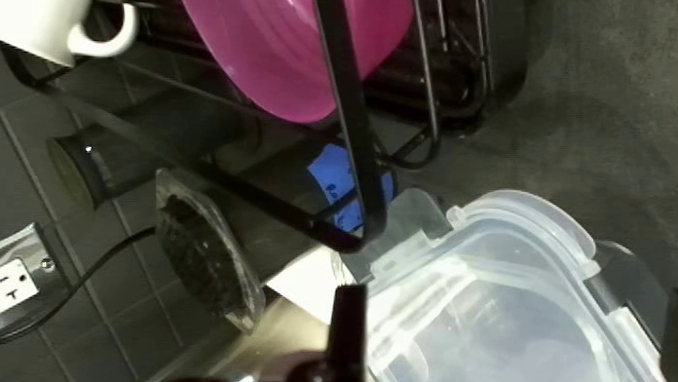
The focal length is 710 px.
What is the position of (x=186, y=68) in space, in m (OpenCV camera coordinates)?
(-0.107, -0.086, 0.526)

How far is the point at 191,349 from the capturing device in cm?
51.9

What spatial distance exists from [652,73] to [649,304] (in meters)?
0.089

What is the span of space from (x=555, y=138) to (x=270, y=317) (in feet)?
0.908

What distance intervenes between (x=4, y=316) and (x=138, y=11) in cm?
27.1

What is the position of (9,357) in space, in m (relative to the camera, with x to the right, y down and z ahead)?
(-0.267, 0.136, 0.593)

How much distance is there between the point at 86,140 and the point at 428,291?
11.06 inches

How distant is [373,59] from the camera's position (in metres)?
0.284

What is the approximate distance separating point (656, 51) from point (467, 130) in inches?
3.05

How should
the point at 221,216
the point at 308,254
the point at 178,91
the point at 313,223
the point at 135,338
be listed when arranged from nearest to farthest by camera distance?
the point at 313,223 → the point at 221,216 → the point at 308,254 → the point at 178,91 → the point at 135,338

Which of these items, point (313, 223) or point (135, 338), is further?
point (135, 338)

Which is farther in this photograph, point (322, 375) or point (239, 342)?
point (239, 342)

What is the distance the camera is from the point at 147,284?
65.0 centimetres

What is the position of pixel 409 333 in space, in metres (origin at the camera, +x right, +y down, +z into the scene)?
(0.037, 0.076, 0.372)

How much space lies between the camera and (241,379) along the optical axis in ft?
1.642

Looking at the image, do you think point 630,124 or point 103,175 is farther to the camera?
point 103,175

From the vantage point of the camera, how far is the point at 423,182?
0.424m

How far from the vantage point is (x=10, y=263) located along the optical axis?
0.576 m

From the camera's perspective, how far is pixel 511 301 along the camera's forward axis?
0.301 metres

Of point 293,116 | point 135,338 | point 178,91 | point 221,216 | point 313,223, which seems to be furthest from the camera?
point 135,338

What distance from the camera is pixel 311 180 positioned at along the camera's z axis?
0.415 metres

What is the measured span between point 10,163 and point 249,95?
12.86 inches

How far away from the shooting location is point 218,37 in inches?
12.80
